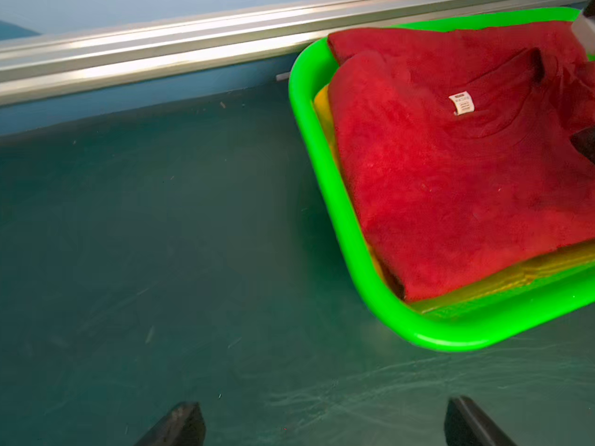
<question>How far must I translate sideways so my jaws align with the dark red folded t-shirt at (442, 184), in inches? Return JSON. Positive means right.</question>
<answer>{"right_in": 3.9}</answer>
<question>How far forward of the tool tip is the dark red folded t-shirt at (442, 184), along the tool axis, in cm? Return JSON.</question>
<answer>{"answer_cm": 18.8}</answer>
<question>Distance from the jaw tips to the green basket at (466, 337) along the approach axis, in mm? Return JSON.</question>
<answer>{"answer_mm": 73}</answer>
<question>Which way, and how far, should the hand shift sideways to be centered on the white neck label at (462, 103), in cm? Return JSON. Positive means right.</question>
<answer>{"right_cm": 13.2}</answer>
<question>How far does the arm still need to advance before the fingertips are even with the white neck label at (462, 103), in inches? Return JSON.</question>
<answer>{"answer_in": 10.1}</answer>
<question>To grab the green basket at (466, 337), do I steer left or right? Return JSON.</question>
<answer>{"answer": "right"}</answer>
